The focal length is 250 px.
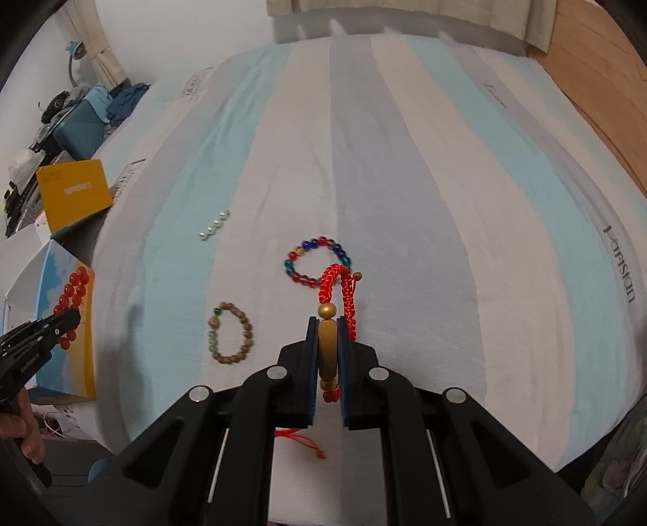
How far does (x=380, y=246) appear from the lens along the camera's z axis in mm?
269

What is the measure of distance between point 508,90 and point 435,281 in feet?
2.53

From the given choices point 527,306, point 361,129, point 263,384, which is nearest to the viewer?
point 263,384

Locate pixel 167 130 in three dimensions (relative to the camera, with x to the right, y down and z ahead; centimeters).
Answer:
(-46.5, -37.9, 52.1)

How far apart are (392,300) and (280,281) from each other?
117 mm

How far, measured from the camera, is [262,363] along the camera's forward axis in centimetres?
22.1

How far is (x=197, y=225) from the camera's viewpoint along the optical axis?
31.3 cm

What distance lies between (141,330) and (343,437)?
0.27 meters

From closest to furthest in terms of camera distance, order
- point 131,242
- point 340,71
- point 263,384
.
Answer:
point 263,384, point 131,242, point 340,71

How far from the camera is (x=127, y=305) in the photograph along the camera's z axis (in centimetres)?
26.3

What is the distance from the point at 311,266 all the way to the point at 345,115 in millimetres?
334

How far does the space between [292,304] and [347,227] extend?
108 millimetres

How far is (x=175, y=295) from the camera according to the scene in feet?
0.86

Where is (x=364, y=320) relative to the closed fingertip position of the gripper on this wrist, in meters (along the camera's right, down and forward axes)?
(0.031, 0.017, 0.103)

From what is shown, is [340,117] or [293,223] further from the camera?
[340,117]

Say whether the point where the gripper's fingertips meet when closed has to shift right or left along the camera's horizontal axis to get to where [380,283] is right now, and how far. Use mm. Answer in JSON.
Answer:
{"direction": "right", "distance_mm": 50}

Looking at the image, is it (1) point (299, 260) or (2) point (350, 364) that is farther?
(1) point (299, 260)

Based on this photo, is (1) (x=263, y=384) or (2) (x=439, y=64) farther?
(2) (x=439, y=64)

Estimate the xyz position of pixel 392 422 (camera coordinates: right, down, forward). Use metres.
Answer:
(0.016, 0.040, 0.053)

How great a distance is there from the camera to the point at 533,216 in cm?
27.0

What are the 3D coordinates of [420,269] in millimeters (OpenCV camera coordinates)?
(95, 6, 252)

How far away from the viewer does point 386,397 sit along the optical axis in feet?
0.21

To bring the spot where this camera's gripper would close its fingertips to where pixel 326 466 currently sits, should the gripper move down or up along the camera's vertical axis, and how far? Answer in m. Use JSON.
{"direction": "down", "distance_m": 0.148}

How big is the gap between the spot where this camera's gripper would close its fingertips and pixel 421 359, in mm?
128

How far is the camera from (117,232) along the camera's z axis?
13.21 inches

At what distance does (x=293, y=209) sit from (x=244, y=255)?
85mm

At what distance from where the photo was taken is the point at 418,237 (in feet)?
0.89
